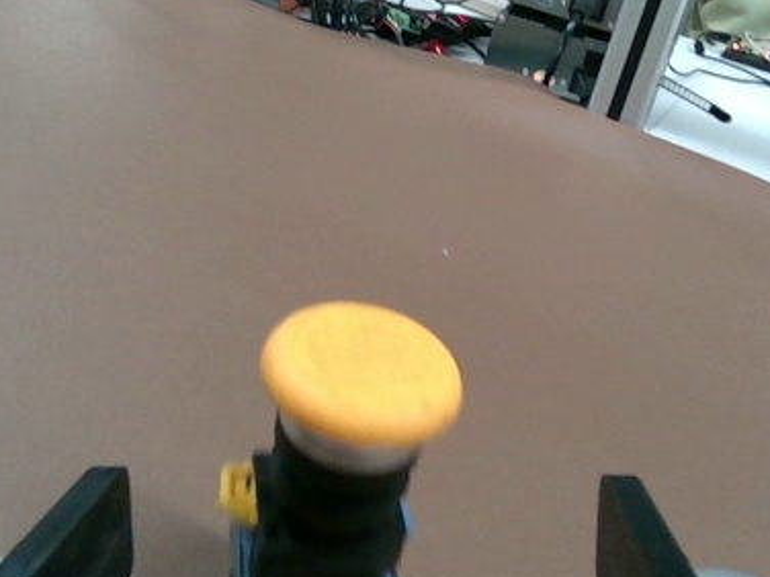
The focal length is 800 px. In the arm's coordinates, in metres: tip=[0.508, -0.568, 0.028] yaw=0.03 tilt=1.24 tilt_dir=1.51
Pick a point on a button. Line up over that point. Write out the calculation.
Button: pixel (338, 487)
Spot straight below the gripper: (366, 519)
Error right in the image ≈ -0.008 m
Error up in the image ≈ -0.014 m (as if seen from straight overhead; perspective puts the point's pixel above the landing spot)
Image right, in the arm's axes = (cos(yaw), sin(yaw)) = (cos(0.03), sin(0.03)) = (1.000, 0.030)
Image up, in the arm's axes = (-sin(yaw), cos(yaw)) = (-0.030, 1.000)
Move = error right * image right + error up * image up = -0.008 * (1.000, 0.030) + (-0.014) * (-0.030, 1.000) = (-0.008, -0.014) m
Target = tip + move = (0.508, -0.568) + (-0.008, -0.014) = (0.500, -0.582) m
Length of the move = sqrt((-0.008)^2 + (-0.014)^2) = 0.016 m
Lined up before moving (within 0.02 m)? 0.016 < 0.02, so yes
